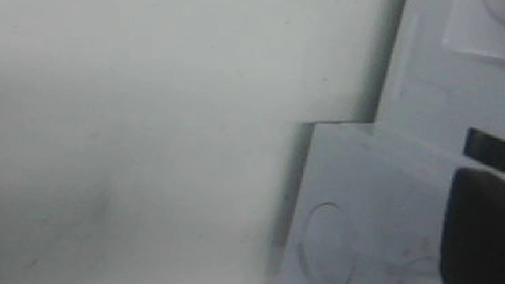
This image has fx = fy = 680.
* **tip-to-round button at (325, 251) offset:** right: 49 millimeters, down: 118 millimeters and forward: 143 millimeters
